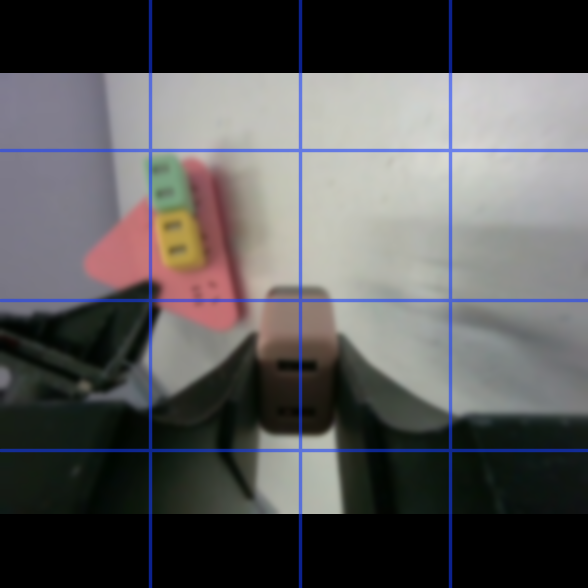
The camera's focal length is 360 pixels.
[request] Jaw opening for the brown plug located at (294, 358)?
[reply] 2.4 cm, roughly.
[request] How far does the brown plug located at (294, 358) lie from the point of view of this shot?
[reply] 11.2 cm from the camera.
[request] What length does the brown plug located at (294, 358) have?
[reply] Around 5.3 cm, longest side.
